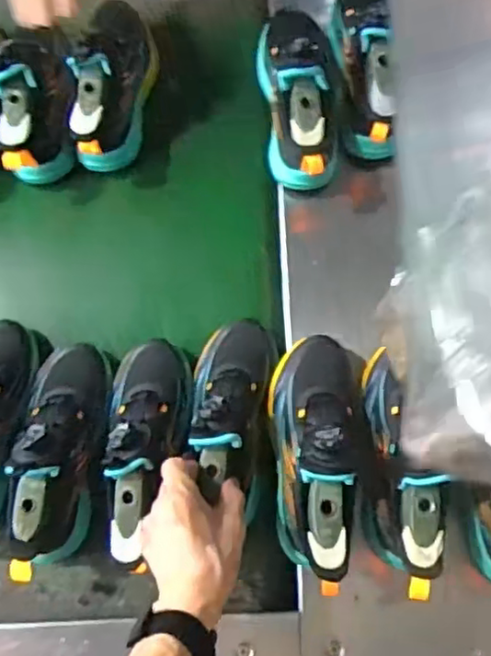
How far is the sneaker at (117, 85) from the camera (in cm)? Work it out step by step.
Opposite edges: (114, 0), (114, 172)
Real size across the line of sight ≈ 20.3 cm
Size in pixels = 172 - 0 = 172 px
Focal length ≈ 650 px
Depth = focal length · real size / size in pixels = 650 · 20.3 / 172 = 76.7 cm
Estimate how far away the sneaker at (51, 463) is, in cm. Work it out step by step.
Opposite edges: (69, 345), (30, 580)
Real size across the line of sight ≈ 23.3 cm
Size in pixels = √((69 - 30)² + (580 - 345)²) = 238 px
Depth = focal length · real size / size in pixels = 650 · 23.3 / 238 = 63.6 cm
